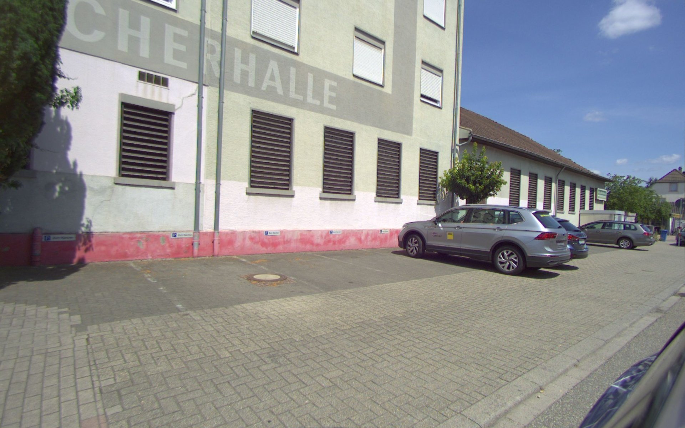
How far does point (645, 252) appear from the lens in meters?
16.7

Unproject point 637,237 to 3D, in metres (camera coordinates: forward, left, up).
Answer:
(19.49, -16.47, -1.48)

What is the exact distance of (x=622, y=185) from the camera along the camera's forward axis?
36.9m

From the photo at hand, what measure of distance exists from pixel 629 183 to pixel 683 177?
42.1 m

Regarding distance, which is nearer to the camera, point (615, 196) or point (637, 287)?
point (637, 287)

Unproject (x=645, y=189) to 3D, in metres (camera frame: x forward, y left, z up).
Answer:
(35.58, -30.90, 1.99)

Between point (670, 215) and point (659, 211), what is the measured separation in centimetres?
132

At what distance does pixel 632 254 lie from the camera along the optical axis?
15996 mm

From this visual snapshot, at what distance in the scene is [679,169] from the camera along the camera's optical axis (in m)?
64.8

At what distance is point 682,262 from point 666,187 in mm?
71061

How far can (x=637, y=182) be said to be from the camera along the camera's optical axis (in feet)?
139

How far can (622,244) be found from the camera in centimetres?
2191

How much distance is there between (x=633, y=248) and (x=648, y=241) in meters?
0.85

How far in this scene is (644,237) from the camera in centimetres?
1866

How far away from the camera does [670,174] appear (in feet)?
214

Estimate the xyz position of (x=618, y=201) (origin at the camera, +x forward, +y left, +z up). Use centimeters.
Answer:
(3734, -2959, 83)

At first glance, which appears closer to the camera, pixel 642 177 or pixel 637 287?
pixel 637 287

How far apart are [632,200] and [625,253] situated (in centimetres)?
2678

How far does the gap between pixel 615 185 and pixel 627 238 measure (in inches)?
842

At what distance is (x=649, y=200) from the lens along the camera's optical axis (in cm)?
3499
